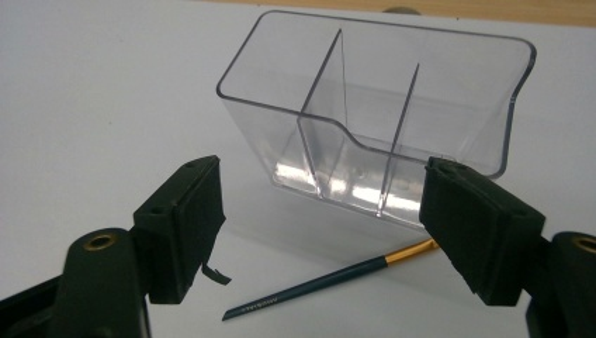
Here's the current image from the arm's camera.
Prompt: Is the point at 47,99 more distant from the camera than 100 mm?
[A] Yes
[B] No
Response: [A] Yes

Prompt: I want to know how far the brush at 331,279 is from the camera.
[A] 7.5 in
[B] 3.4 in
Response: [A] 7.5 in

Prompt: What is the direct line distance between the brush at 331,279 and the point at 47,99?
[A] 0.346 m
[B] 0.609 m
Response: [A] 0.346 m

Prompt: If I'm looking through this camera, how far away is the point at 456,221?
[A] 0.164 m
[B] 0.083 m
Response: [B] 0.083 m

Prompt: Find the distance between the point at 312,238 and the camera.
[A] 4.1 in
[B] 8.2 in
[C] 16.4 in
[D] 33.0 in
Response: [B] 8.2 in

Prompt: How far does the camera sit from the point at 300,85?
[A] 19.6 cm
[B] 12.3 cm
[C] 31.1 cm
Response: [A] 19.6 cm

